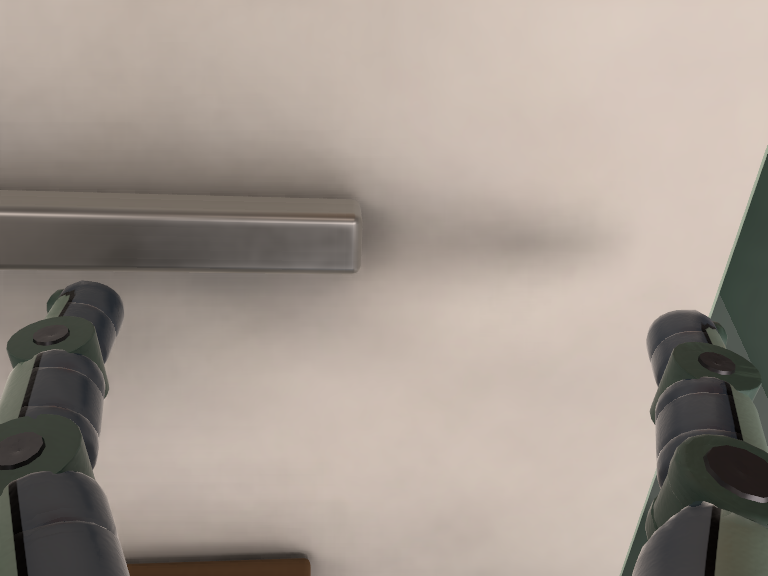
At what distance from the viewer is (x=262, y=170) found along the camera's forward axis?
0.110m

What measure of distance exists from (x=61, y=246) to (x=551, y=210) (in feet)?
0.326

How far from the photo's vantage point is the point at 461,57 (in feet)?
0.343

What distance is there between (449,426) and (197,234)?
8.1 cm

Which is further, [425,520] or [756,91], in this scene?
[425,520]

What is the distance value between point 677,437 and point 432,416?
0.260 ft

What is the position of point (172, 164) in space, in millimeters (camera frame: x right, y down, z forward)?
(-42, -25, 108)

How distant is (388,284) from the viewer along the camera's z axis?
123mm

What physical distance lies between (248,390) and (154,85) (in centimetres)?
7.1

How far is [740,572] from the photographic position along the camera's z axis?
4.7cm

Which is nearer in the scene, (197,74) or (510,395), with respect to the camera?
(197,74)

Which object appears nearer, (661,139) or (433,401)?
(661,139)

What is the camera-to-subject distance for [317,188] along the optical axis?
0.113 m

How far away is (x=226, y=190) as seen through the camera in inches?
4.38

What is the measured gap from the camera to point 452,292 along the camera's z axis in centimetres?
12.6

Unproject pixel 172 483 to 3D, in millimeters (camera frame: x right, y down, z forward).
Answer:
(-56, 52, 142)

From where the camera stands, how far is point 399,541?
0.158m

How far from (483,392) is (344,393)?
0.117 ft

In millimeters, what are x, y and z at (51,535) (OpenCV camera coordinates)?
(-29, 22, 47)

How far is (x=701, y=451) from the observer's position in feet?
0.197
